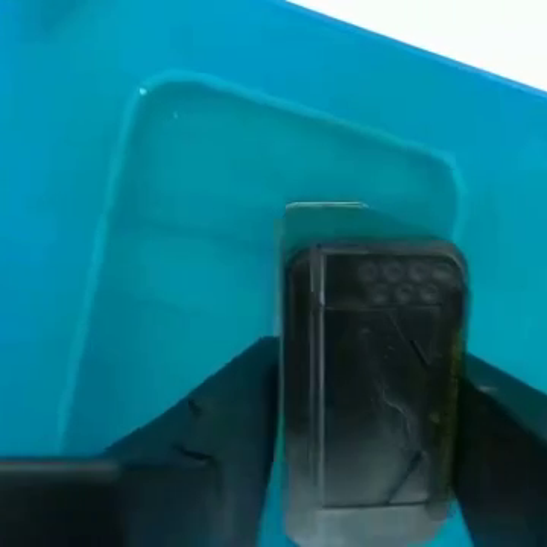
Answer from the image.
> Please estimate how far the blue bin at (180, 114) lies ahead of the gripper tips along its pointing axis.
Approx. 6.6 centimeters.
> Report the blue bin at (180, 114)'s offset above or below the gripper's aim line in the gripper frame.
Up: 4.9 centimeters.
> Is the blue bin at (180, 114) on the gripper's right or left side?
left
